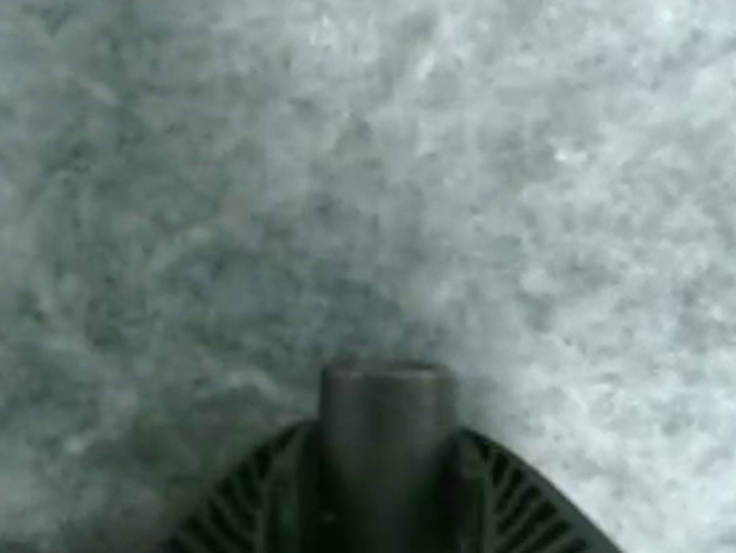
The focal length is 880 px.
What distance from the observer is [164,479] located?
132mm

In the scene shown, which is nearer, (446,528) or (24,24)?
(446,528)

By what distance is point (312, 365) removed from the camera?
0.132 meters

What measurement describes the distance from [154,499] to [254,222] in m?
0.044

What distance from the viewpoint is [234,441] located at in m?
0.132

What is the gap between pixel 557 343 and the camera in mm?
130

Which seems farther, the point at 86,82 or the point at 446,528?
the point at 86,82

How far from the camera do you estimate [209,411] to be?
0.436 feet

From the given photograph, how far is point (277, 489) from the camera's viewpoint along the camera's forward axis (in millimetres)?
108

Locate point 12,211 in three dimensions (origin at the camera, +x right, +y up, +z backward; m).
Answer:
(-0.054, 0.010, -0.138)

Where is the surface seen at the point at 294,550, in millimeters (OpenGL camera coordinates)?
(-9, -34, -108)

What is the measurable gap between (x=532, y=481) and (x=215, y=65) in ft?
0.259

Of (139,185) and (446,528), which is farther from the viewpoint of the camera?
(139,185)

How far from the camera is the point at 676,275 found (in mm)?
131

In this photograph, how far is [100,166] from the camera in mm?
138

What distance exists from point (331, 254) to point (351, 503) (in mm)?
39

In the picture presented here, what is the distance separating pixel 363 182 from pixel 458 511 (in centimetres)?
5.1

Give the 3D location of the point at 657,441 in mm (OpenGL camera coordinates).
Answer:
(43, -24, -127)

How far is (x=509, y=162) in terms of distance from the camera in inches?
5.25

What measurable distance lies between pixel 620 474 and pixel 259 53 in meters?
0.084
